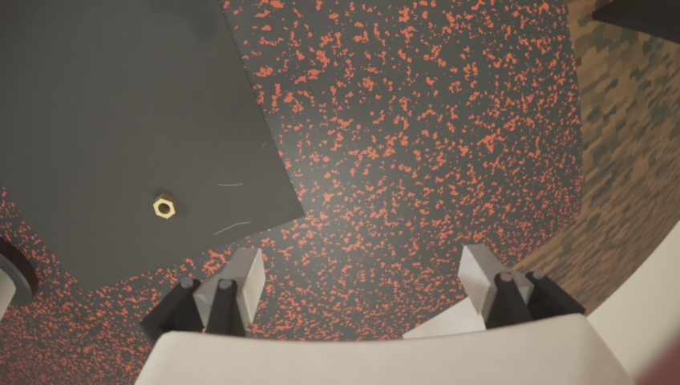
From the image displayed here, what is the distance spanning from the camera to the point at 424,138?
24.6 cm

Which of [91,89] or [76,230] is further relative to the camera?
[76,230]

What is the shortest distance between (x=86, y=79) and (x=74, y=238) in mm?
149

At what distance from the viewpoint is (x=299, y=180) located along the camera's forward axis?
241mm

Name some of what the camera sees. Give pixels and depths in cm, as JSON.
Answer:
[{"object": "nut", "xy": [163, 209], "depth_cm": 22.0}]

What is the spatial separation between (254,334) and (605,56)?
1863 mm

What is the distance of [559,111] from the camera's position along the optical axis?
0.26m

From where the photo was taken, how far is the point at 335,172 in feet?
0.80

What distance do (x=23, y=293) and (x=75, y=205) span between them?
0.16 metres

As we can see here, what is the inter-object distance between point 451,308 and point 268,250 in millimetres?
1529

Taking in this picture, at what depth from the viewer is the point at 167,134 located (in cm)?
19.5

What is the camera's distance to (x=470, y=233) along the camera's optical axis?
32.1 centimetres

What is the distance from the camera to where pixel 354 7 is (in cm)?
18.2

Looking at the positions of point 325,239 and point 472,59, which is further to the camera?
point 325,239

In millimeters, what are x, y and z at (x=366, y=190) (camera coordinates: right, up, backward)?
(22, 2, -260)

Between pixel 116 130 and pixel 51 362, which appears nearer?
pixel 116 130

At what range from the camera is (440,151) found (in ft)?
0.84

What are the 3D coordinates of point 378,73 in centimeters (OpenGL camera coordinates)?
(2.7, 8.4, -21.0)
